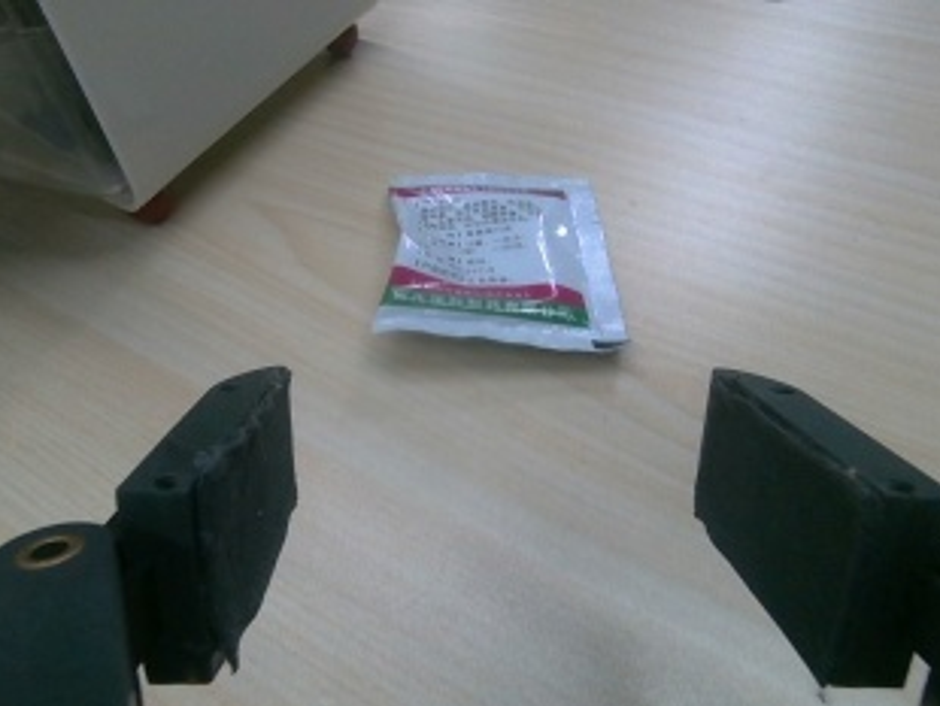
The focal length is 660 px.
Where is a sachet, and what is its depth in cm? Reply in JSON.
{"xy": [495, 262], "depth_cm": 19.4}
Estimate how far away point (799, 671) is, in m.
0.131
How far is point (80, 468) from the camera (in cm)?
16.8
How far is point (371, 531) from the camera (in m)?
0.154
